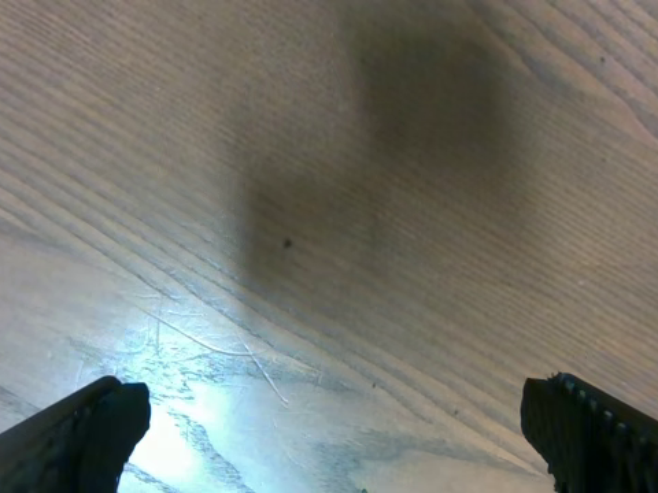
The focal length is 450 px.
The distance between the camera and the spot at pixel (x=376, y=51) comes out to 21.2 centimetres.
The spot at pixel (x=380, y=322) lies at a distance from the spot at pixel (x=26, y=263) of about 16.0 centimetres.
Along the camera's viewing axis, the spot at pixel (x=354, y=84) is 21.1 centimetres out.
Relative to the camera, the spot at pixel (x=524, y=263) sits at a depth of 22.0 centimetres.
Along the camera's viewing axis, the spot at pixel (x=26, y=263) is 19.4 centimetres out.
The camera sees the spot at pixel (x=380, y=322) at a depth of 21.2 centimetres.
